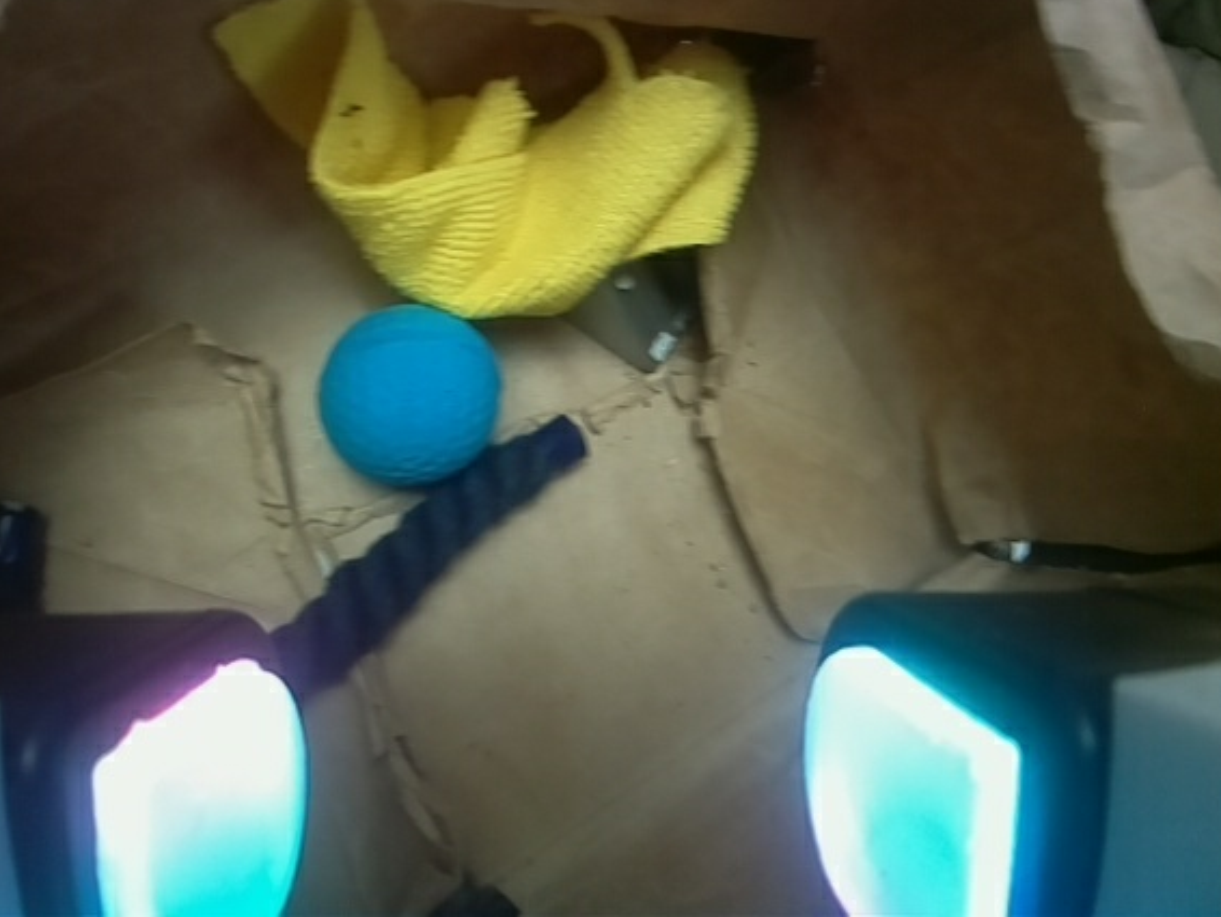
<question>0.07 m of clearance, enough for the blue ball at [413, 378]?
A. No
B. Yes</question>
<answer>B. Yes</answer>
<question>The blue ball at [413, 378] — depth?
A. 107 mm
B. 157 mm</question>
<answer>B. 157 mm</answer>
